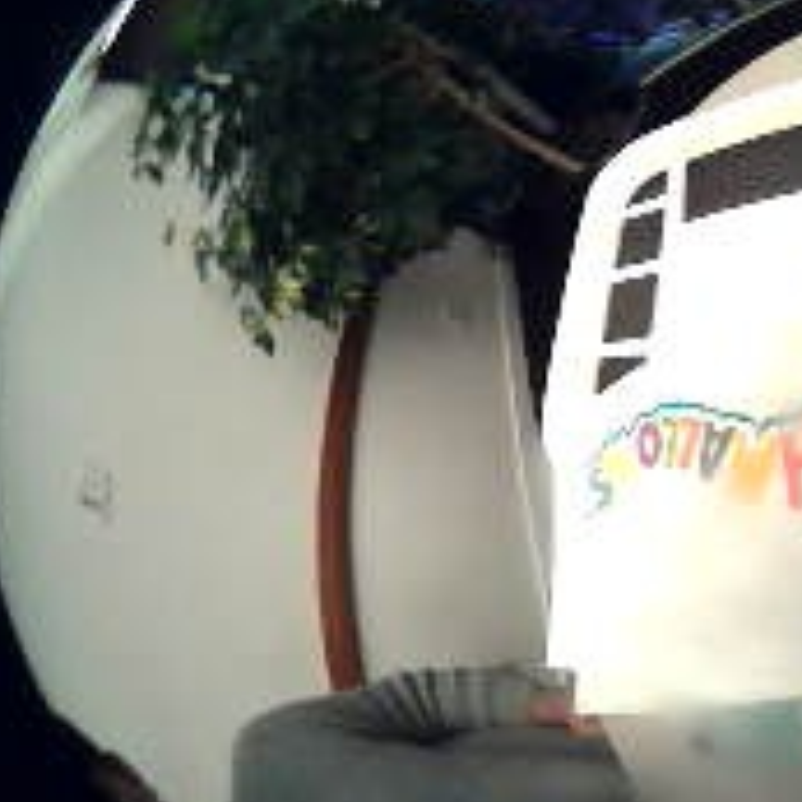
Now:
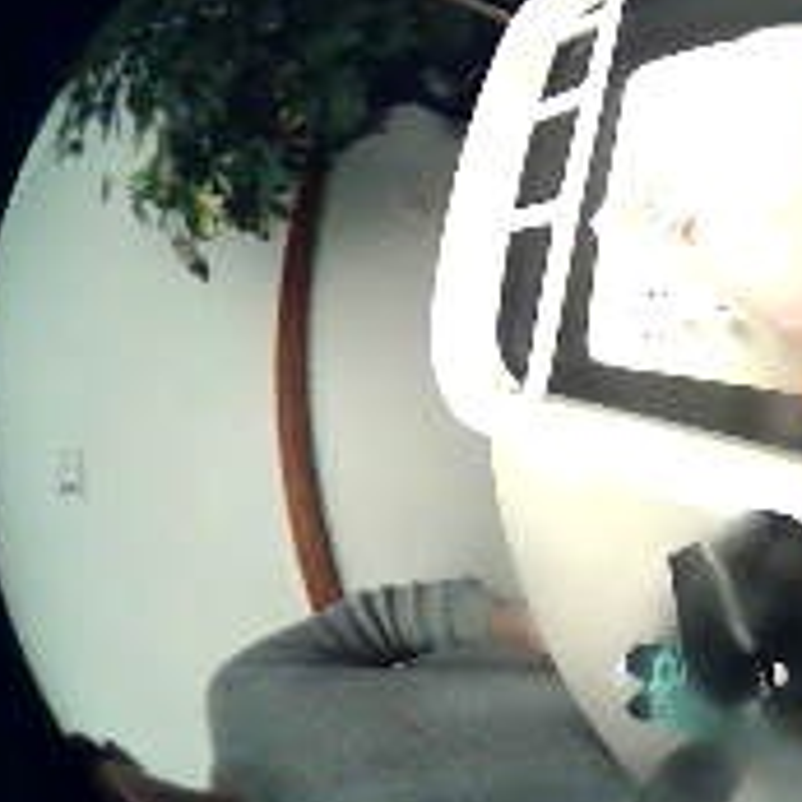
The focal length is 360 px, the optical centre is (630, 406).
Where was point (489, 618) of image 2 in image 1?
[527, 704]
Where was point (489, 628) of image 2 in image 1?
[527, 713]
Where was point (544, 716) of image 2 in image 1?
[587, 794]
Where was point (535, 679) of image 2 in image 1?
[576, 761]
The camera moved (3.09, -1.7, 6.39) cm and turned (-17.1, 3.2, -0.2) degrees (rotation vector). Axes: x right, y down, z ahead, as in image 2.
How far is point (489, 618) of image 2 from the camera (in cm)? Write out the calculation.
Match in image 1: (527, 704)
Lens distortion: too large to triangulate
Depth by eye ~ 44.0 cm
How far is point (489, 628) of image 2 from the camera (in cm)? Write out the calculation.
Match in image 1: (527, 713)
Lens distortion: too large to triangulate
Depth by eye ~ 43.4 cm
